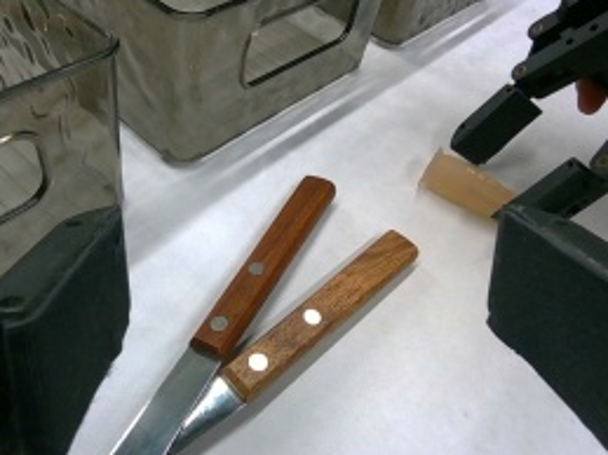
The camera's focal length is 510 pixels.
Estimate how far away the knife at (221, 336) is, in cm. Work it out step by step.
True size ≈ 1.3 cm
Endpoints: (203, 323), (236, 346)
Size in pixels = sqrt((236 - 203)^2 + (346 - 323)^2) = 40 px
Depth = focal length * true size / size in pixels = 510 * 1.3 / 40 = 16.6 cm
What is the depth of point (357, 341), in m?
0.19
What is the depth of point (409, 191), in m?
0.25
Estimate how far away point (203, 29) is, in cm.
18.6
